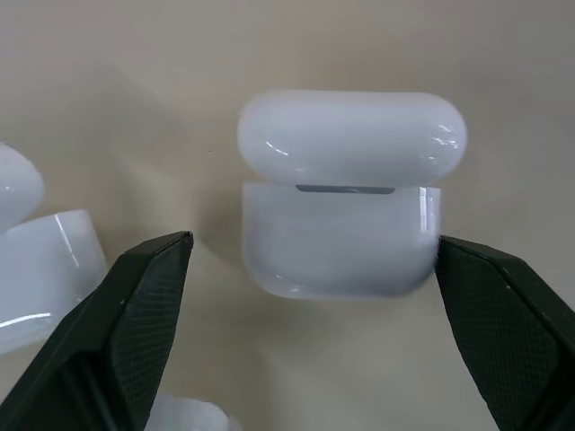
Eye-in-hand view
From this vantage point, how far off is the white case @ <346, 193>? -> 8.4 cm.
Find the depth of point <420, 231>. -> 8.3 cm.
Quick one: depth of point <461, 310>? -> 8.1 cm.
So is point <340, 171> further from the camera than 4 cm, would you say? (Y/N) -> Y.
